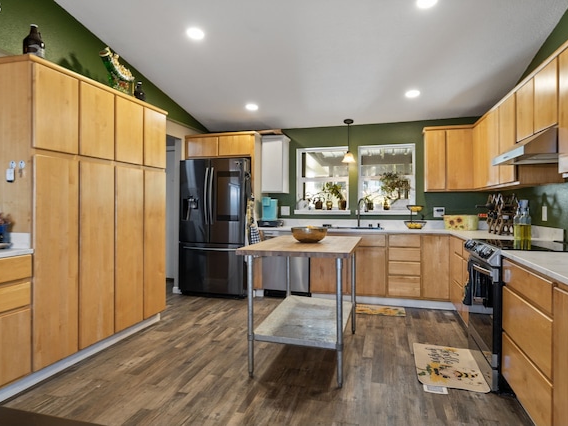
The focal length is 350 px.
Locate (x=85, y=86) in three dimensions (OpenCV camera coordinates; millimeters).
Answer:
(-1512, -963, 2615)

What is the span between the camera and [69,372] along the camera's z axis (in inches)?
96.3

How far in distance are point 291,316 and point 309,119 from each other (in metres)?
3.01

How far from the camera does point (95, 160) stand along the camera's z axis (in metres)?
2.74

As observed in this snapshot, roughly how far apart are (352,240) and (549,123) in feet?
5.16

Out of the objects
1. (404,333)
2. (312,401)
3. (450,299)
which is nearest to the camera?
(312,401)

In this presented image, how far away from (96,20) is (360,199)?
370 centimetres

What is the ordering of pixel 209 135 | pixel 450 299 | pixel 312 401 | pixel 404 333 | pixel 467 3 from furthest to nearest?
pixel 209 135
pixel 450 299
pixel 404 333
pixel 467 3
pixel 312 401

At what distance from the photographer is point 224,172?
177 inches

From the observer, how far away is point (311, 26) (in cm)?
309

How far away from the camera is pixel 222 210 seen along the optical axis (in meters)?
4.48

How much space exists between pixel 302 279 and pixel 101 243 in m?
2.49

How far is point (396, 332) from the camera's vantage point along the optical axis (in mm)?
3342

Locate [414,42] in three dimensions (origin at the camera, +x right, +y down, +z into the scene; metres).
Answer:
(1.19, -1.56, 3.21)

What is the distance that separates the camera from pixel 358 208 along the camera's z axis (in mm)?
4794

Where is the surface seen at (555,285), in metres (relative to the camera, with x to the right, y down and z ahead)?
(1.22, 0.33, 1.61)

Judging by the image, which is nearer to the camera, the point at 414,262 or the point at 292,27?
the point at 292,27

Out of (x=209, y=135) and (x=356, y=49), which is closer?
(x=356, y=49)

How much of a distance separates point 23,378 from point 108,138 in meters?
1.81

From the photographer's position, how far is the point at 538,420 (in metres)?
1.74

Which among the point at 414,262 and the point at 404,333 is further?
the point at 414,262

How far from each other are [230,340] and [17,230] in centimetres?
184

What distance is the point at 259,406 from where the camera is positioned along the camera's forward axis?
6.78ft
